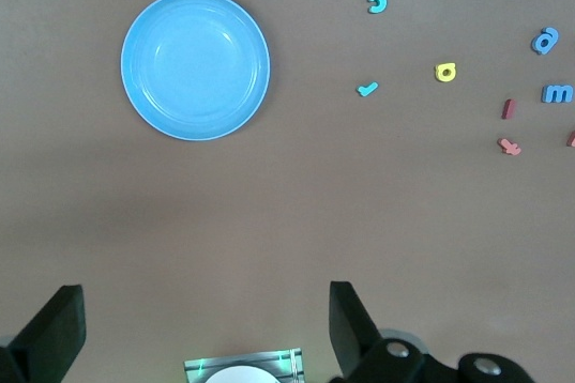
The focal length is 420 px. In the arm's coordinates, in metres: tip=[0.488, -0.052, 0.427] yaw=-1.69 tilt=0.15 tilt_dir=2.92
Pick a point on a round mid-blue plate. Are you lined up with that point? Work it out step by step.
Round mid-blue plate: at (195, 61)
Where the gripper would land: (232, 108)
Offset right in the image ≈ -0.049 m
Offset up in the image ≈ 0.066 m
Image right, in the arm's axes = (cos(yaw), sin(yaw)) = (cos(-1.69), sin(-1.69)) = (-0.119, -0.993)
Image up, in the arm's axes = (-sin(yaw), cos(yaw)) = (0.993, -0.119)
Move = offset right * image right + offset up * image up = -0.049 * (-0.119, -0.993) + 0.066 * (0.993, -0.119) = (0.071, 0.041) m
Goal = tip + move = (0.488, -0.052) + (0.071, 0.041) = (0.559, -0.011) m
Distance to move = sqrt(0.071^2 + 0.041^2) = 0.082 m
Lined up (within 0.02 m)? 0.082 >= 0.02, so no
